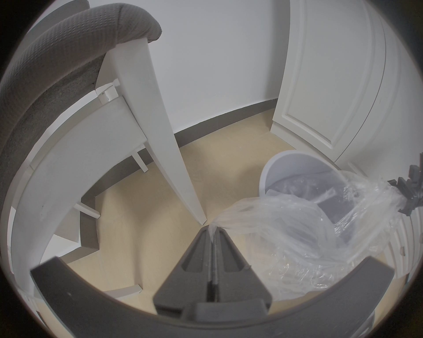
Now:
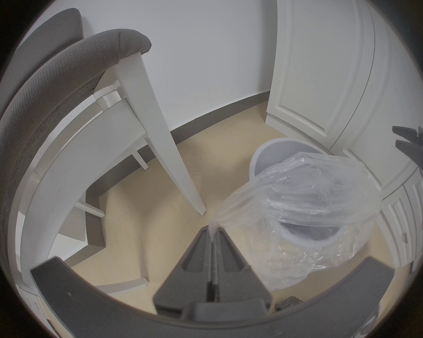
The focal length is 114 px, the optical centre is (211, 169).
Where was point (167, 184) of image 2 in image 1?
[167, 189]
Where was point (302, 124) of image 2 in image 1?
[308, 135]
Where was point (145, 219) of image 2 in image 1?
[141, 225]
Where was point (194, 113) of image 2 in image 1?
[199, 116]
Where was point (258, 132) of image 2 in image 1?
[262, 140]
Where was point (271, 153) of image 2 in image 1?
[279, 166]
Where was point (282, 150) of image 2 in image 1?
[291, 163]
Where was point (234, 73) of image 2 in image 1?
[242, 78]
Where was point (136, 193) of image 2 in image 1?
[134, 196]
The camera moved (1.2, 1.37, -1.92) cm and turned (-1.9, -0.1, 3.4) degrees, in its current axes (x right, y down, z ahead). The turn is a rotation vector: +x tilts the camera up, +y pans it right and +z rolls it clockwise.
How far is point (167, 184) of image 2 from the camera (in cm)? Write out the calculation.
In image 1: (167, 189)
Lens distortion: small
With the camera's turn undone = (167, 189) rotated by (1.9, 0.1, -3.4) degrees = (169, 188)
Disparity in y = 188 − 184 = 4 px, too small to triangulate
Estimated depth ≈ 47.3 cm
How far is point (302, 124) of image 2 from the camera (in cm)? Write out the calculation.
In image 1: (308, 135)
Lens distortion: too large to triangulate
Estimated depth ≈ 44.7 cm
